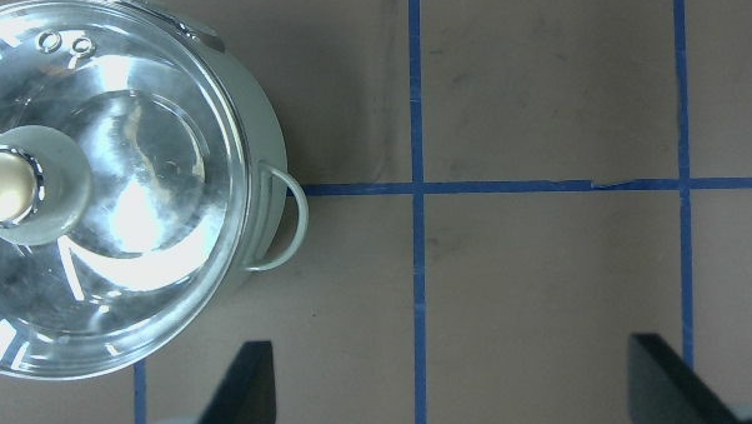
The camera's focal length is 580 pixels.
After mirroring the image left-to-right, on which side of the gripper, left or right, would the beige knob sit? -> Right.
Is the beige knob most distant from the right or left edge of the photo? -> Right.
